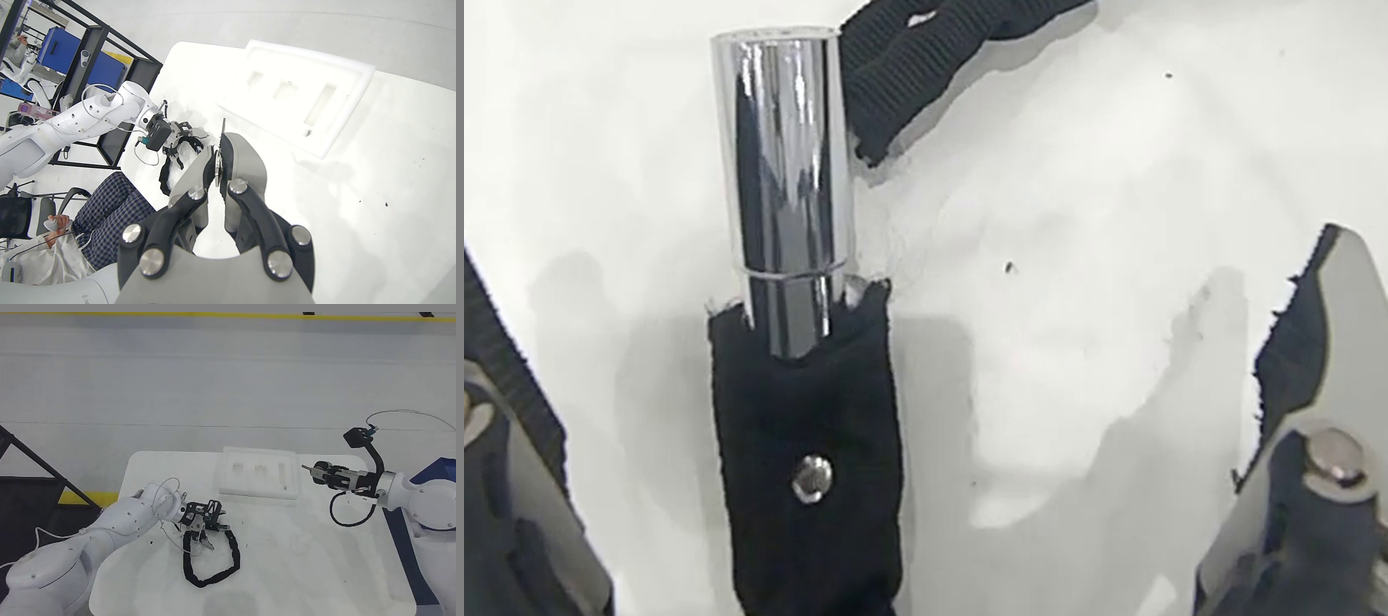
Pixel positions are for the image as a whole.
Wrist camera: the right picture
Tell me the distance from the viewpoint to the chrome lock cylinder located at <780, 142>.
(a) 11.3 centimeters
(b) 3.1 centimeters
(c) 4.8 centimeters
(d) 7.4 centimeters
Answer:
(a)
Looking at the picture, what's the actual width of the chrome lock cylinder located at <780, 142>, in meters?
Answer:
0.017 meters
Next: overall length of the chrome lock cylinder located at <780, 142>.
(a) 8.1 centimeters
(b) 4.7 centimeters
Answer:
(b)
